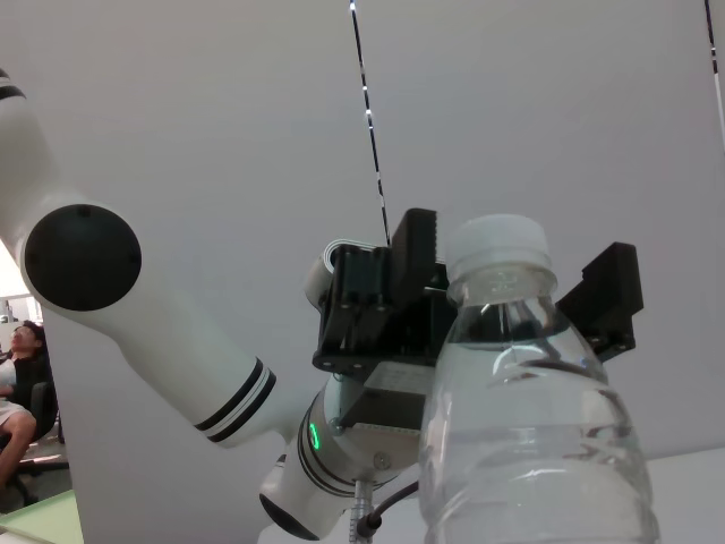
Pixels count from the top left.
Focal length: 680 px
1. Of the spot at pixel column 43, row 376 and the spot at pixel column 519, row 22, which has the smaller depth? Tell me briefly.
Closer: the spot at pixel column 519, row 22
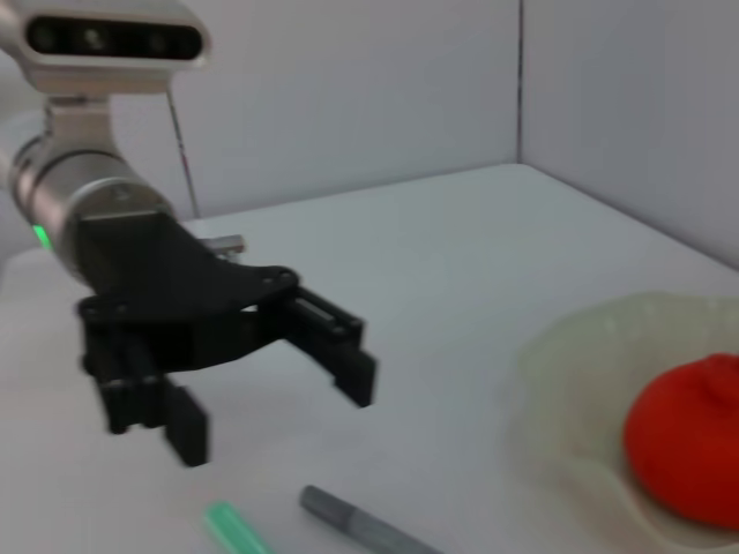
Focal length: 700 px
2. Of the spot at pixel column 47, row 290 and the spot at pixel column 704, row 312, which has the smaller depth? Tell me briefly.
Closer: the spot at pixel column 704, row 312
